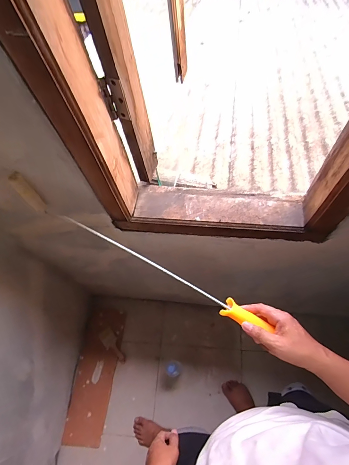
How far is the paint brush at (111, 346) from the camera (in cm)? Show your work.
Edge pixels: (103, 329), (123, 362)
Physical size across the view ≈ 19.3 cm
Size in pixels = √((123 - 103)² + (362 - 329)²) = 39 px
Focal length ≈ 270 px
Depth = focal length × physical size / size in pixels = 270 × 19.3 / 39 = 133.6 cm
